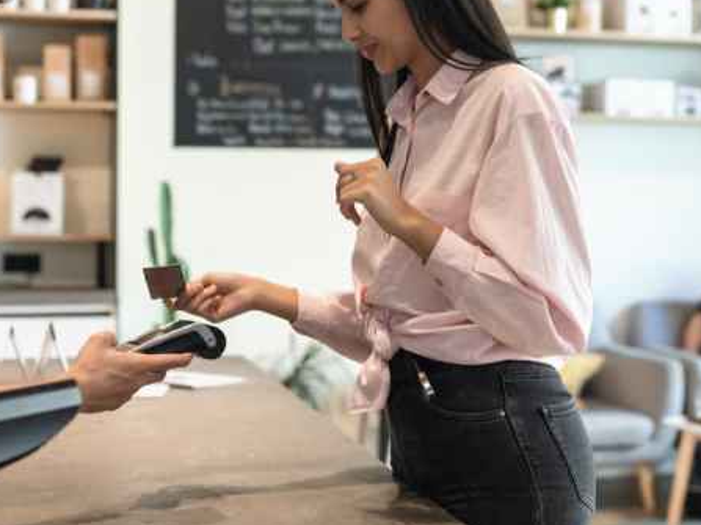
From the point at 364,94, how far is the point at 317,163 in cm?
329

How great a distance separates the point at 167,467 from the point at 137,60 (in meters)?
3.39

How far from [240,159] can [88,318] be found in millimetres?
857

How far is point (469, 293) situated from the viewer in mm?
1532

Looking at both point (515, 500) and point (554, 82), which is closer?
point (515, 500)

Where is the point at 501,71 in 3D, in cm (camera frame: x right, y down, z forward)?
(19, -24, 161)

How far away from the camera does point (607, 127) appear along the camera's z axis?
5.82m

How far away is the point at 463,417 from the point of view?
1.59m

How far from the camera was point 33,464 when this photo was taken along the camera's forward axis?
179cm

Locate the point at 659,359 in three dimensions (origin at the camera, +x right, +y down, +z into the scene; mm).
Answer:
(1189, 374, 5021)

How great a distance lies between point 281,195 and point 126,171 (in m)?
0.60

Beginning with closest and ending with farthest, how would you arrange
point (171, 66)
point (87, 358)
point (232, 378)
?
point (87, 358) < point (232, 378) < point (171, 66)

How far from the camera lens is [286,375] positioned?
4.87 meters

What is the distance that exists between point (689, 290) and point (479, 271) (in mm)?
4621

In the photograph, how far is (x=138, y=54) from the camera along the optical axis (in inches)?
195

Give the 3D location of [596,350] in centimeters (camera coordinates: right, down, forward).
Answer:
(103, 37, 547)

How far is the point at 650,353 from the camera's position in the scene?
5251mm

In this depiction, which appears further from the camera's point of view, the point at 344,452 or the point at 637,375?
the point at 637,375

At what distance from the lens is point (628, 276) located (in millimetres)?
5843

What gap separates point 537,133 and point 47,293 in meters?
3.50

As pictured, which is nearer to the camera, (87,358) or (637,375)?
(87,358)

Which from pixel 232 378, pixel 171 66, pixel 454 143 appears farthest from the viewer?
pixel 171 66

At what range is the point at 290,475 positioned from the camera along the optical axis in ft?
5.63
